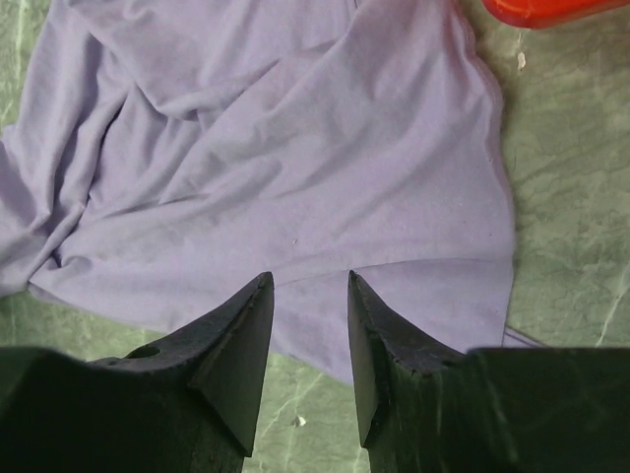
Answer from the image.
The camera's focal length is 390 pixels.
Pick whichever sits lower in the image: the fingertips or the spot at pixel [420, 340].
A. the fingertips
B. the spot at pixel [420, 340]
B

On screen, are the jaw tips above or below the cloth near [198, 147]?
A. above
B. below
B

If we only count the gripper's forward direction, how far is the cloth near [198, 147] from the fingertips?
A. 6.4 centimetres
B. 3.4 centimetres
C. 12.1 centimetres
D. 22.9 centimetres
C

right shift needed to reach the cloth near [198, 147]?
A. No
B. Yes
A

